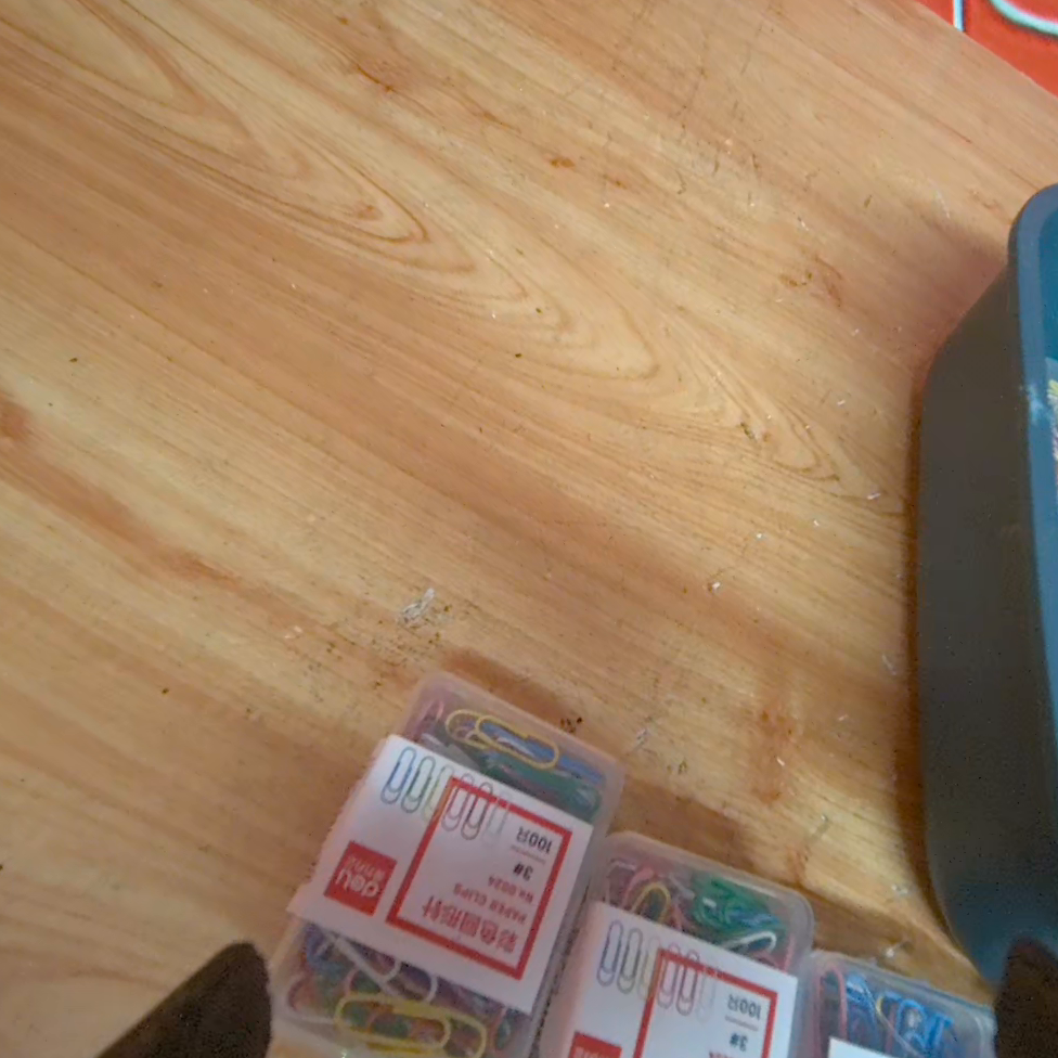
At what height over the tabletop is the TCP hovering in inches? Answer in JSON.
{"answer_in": 3.2}
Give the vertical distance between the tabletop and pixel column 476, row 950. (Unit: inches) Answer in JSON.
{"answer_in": 1.0}
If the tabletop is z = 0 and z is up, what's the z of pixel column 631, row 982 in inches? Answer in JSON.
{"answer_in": 1.0}
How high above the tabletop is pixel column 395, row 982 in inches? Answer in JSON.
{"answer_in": 0.9}
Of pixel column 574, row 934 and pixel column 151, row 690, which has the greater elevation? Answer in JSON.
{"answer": "pixel column 574, row 934"}
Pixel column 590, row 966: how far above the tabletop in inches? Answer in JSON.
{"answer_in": 1.0}
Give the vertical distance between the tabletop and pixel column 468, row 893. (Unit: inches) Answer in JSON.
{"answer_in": 1.0}
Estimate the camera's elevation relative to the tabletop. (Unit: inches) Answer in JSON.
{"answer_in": 7.3}
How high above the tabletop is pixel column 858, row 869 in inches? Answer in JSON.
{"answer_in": 0.0}
